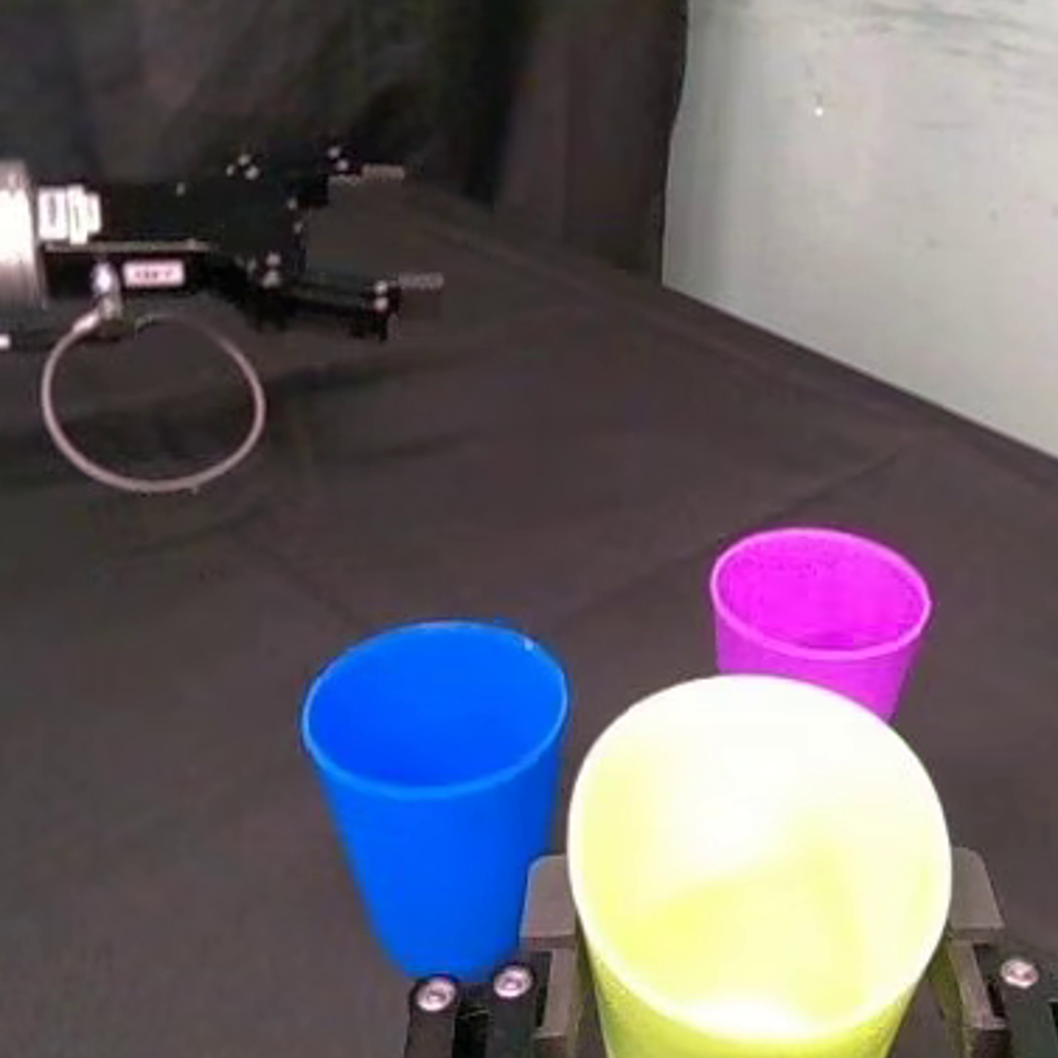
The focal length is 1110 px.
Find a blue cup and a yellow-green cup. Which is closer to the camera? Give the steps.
Blue cup: pixel (433, 728), depth ≈ 31.0 cm
Yellow-green cup: pixel (759, 829), depth ≈ 18.4 cm
Comparison: 18.4 < 31.0
Answer: yellow-green cup
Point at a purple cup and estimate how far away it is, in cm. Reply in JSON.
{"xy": [815, 604], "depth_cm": 36.2}
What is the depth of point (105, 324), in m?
0.416
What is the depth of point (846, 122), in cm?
93.4
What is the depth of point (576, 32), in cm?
93.5
